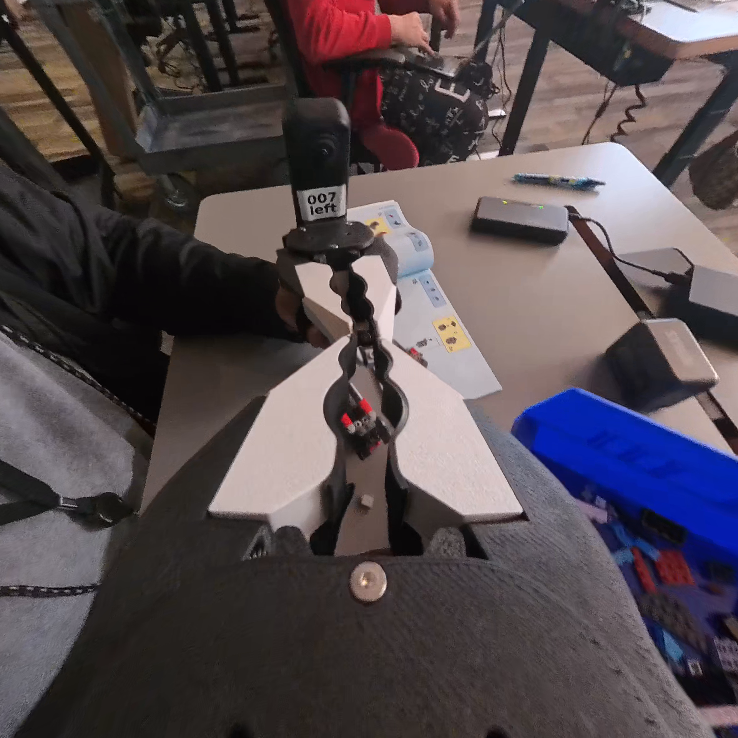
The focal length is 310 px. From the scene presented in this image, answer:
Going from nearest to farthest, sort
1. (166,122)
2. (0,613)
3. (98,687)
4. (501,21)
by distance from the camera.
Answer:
(98,687) → (0,613) → (501,21) → (166,122)

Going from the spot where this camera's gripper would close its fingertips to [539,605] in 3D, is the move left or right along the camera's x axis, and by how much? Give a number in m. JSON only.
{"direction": "right", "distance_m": 0.028}

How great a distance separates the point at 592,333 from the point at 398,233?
0.281 meters

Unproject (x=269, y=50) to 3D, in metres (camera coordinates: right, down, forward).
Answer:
(-0.957, -3.051, 2.970)

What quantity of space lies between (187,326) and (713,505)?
1.749 ft

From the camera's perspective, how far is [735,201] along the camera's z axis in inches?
45.19

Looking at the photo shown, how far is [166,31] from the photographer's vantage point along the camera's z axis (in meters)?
2.909

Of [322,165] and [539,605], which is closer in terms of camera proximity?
[539,605]

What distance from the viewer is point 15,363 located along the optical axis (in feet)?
0.805

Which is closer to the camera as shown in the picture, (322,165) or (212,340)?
(322,165)

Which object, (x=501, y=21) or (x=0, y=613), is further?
(x=501, y=21)

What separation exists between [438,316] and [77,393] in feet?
1.280

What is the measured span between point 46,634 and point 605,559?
1.241ft

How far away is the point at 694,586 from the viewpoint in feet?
0.816

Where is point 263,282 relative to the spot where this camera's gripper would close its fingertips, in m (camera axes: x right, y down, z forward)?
(-0.115, -0.080, 0.187)

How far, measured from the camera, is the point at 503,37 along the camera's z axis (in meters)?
2.829

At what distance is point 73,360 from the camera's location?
0.990 feet

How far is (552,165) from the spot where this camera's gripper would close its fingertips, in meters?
0.603

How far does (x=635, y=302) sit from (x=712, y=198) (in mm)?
1379

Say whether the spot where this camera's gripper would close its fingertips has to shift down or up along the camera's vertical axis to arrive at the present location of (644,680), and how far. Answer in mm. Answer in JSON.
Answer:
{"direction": "down", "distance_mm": 59}

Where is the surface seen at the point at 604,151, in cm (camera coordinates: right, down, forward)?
(41.9, -38.7, 55.0)

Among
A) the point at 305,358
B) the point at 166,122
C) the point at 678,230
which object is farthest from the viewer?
the point at 166,122

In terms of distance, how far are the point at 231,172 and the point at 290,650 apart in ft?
8.213

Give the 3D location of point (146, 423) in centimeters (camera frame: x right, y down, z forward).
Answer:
(-26.5, 6.5, 36.9)

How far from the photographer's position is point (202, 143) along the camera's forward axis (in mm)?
1530

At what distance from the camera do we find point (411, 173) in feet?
1.785

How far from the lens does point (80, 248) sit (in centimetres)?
31.8
